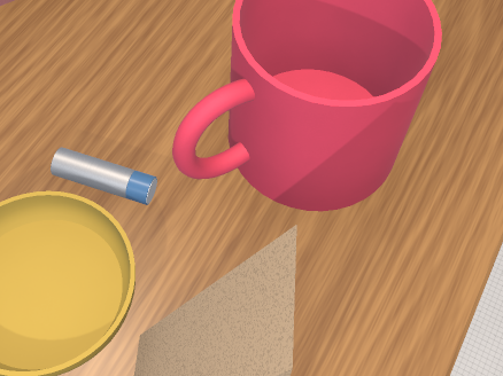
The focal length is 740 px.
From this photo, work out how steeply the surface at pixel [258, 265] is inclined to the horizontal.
65°

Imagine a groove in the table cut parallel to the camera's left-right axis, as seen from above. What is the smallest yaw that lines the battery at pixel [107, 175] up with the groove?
18°

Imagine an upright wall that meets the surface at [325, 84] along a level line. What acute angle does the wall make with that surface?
90°

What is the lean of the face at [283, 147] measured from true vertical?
0°

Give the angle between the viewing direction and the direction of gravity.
29°

